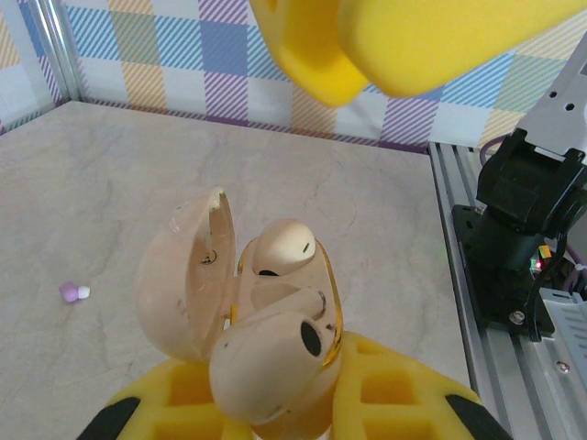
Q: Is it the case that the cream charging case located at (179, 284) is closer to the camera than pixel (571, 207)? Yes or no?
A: Yes
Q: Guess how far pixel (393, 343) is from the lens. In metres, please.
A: About 0.327 m.
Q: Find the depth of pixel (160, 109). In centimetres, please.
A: Somewhere near 75.7 cm.
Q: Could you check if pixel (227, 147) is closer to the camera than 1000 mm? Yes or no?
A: Yes
